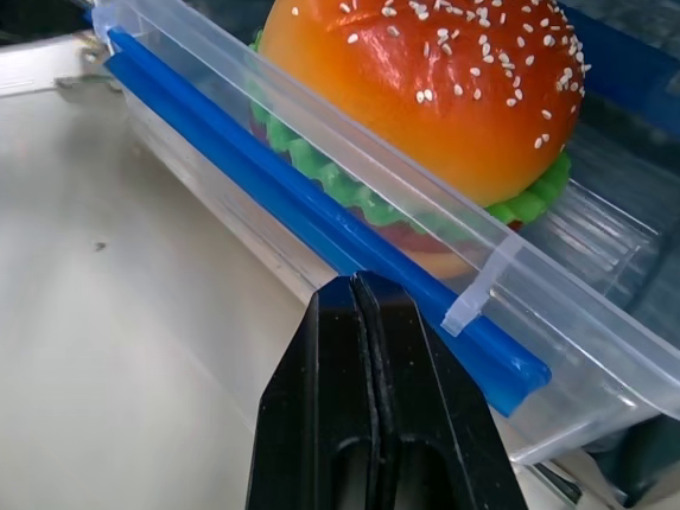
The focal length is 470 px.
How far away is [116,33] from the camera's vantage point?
0.464 feet

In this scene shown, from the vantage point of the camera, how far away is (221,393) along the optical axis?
16.3cm

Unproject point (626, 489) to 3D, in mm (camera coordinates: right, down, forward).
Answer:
(74, 61, 123)

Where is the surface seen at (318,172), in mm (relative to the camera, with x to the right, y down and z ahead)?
(-5, -21, 117)

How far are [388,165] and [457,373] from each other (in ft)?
0.169

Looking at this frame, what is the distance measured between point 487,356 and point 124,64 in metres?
0.130

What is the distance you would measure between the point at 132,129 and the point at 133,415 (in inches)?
6.15

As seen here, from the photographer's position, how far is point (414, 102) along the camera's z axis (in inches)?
4.69

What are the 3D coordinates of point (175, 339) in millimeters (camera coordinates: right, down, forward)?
(-61, 31, 173)

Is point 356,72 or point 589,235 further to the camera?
point 589,235

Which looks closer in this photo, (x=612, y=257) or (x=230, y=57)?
(x=230, y=57)

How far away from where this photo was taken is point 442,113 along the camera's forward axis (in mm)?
120

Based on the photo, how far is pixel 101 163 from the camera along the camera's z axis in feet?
0.736

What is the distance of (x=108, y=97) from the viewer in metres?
0.257

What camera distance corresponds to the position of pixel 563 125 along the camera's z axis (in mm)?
140

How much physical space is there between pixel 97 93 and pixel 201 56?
167 mm

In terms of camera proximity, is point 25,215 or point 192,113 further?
point 25,215

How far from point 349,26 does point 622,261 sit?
0.485 feet

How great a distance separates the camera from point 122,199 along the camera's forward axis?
0.213 metres

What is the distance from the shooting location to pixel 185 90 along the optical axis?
0.132 metres
